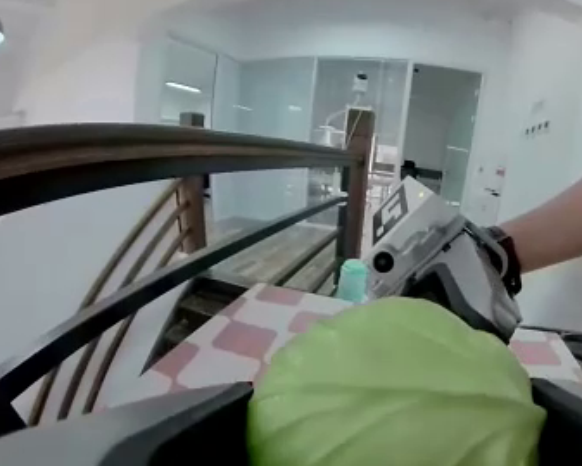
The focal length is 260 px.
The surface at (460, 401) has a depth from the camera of 6 cm.
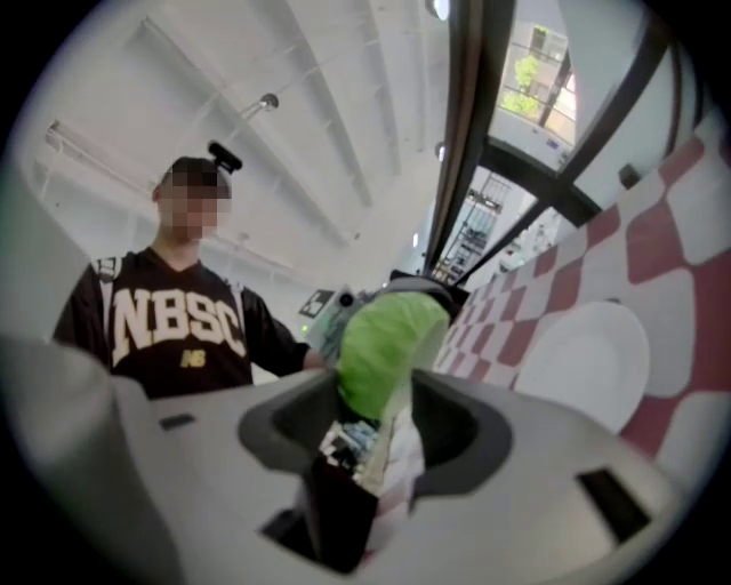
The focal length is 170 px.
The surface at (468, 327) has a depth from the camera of 50 cm.
